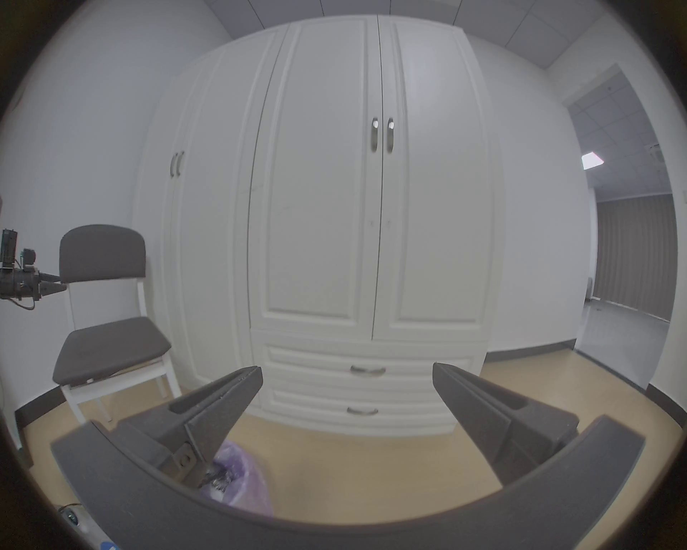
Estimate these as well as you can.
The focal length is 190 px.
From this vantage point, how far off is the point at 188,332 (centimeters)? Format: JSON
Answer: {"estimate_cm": 61.1}
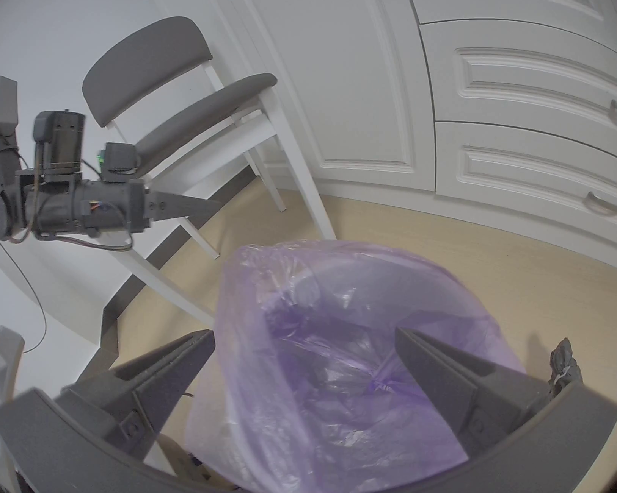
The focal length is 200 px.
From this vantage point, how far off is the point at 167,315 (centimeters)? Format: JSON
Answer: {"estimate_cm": 61.8}
